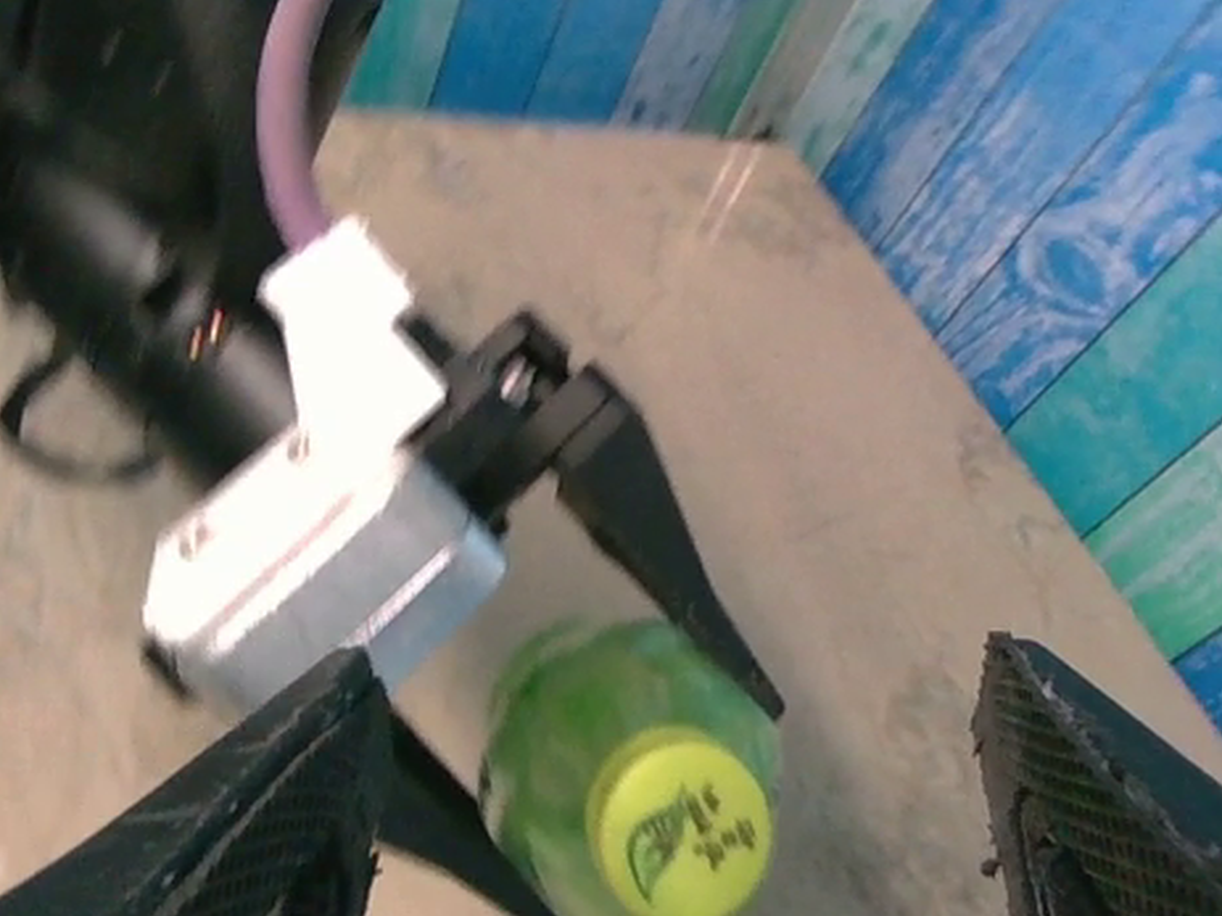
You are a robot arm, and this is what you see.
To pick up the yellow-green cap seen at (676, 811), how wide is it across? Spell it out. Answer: three centimetres
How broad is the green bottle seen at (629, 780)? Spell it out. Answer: six centimetres
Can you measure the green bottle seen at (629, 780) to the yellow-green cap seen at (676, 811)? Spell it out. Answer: one centimetre
